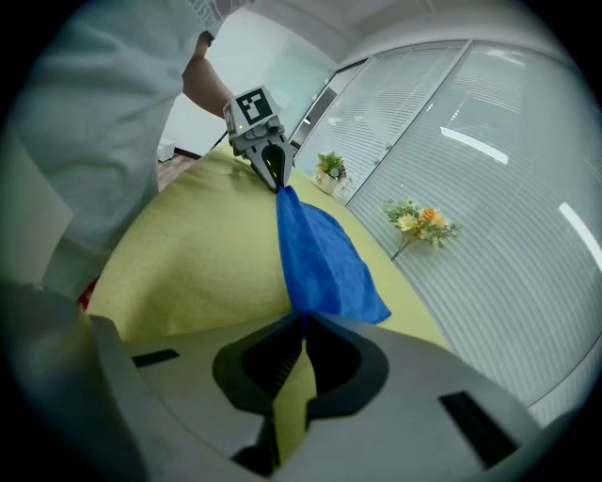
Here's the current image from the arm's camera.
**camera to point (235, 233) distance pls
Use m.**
Maybe 0.146 m.

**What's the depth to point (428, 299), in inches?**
I'd estimate 13.5 in.

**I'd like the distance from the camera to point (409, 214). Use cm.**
Around 39.6 cm.

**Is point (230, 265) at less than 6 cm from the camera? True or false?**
false

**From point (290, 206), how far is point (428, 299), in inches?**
Best guess: 19.4 in.

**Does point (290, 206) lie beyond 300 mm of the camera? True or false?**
false

